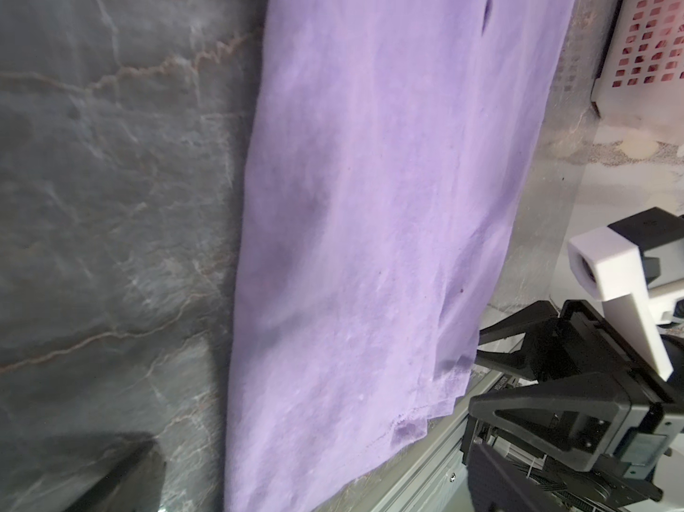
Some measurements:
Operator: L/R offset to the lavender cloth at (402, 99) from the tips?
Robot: right: 0.03 meters
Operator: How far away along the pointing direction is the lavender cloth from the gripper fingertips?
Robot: 0.06 meters
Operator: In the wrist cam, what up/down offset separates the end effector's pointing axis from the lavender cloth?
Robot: up: 0.09 meters
